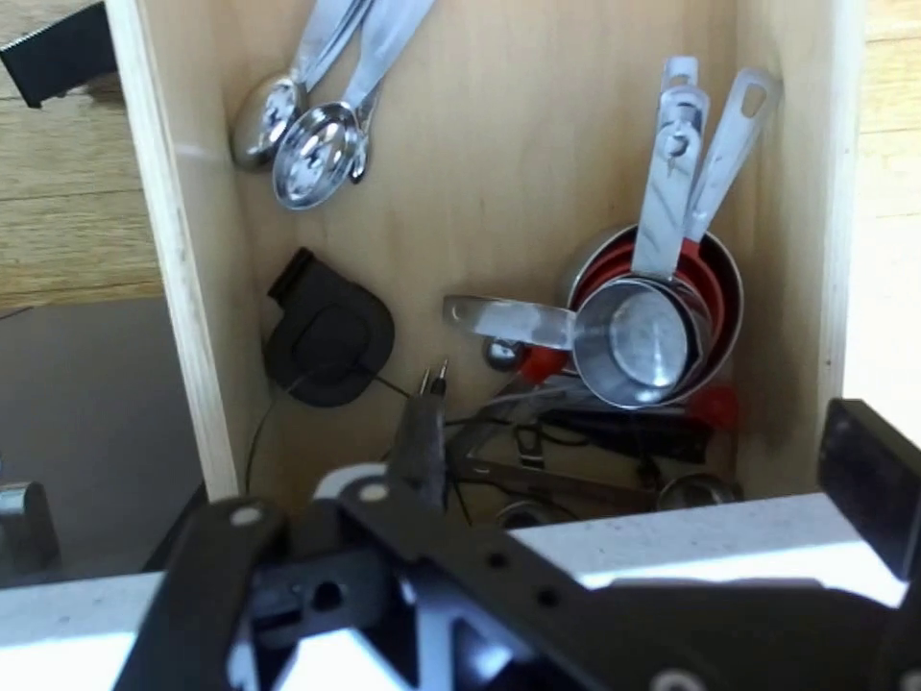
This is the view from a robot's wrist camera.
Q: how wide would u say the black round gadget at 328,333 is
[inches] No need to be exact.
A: approximately 2 inches
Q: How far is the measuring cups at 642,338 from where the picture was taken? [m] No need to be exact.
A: approximately 0.31 metres
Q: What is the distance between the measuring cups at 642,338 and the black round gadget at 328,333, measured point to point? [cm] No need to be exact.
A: approximately 15 centimetres
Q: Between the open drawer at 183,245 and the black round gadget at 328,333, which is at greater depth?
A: the black round gadget
